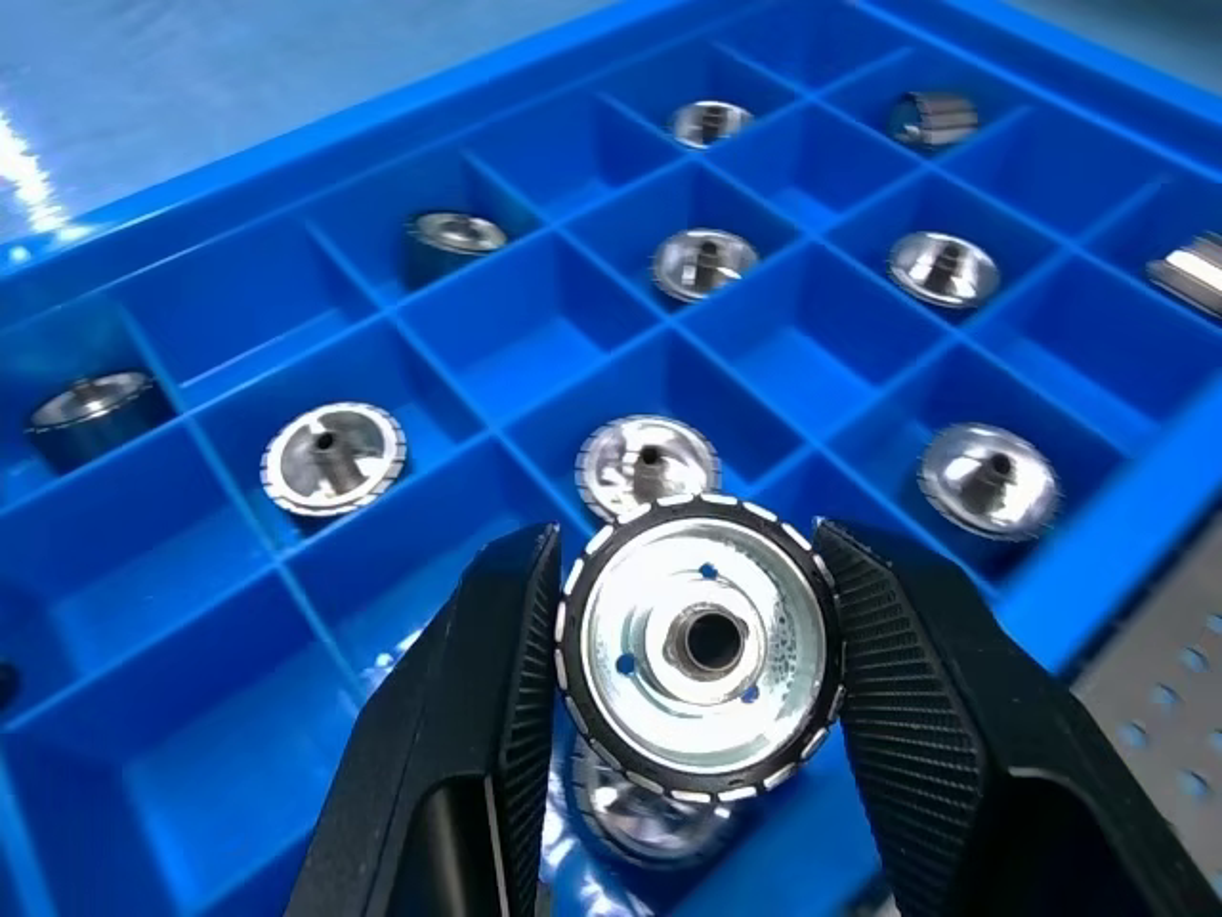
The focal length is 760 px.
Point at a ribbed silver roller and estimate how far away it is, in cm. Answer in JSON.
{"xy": [638, 459], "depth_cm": 19.0}
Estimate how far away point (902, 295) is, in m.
0.202
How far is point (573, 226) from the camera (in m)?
0.215
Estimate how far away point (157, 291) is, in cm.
18.8
